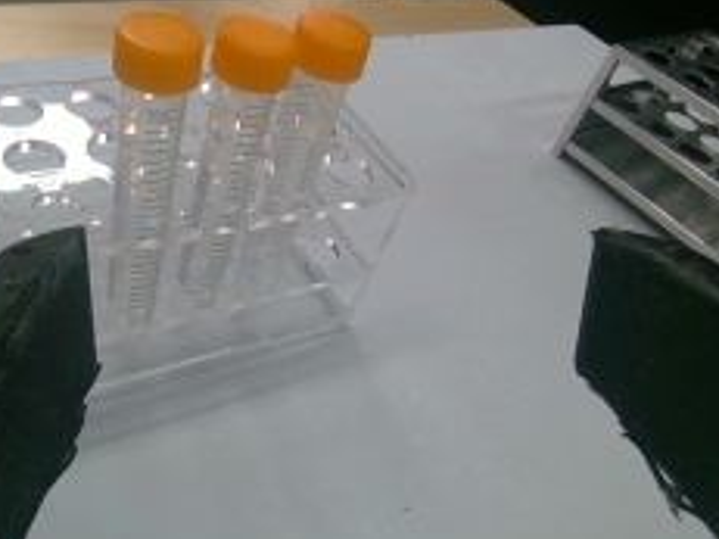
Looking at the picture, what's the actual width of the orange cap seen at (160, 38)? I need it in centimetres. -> 2.0 cm
